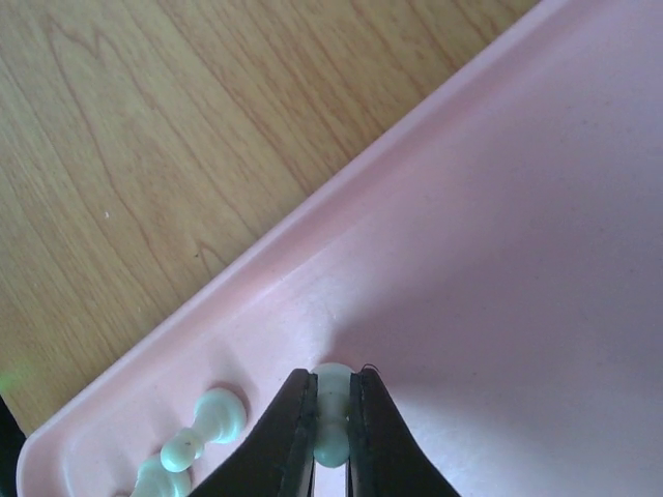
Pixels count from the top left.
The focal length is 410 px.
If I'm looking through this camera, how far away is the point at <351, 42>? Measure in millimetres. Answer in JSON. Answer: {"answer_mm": 92}
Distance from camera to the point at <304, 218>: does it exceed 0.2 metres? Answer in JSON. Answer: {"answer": false}
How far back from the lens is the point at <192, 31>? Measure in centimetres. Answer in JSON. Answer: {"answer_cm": 10.6}
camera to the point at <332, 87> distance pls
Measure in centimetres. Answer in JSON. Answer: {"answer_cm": 9.6}
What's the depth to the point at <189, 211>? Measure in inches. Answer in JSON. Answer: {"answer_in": 4.5}
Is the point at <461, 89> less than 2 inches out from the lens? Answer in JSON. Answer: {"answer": false}
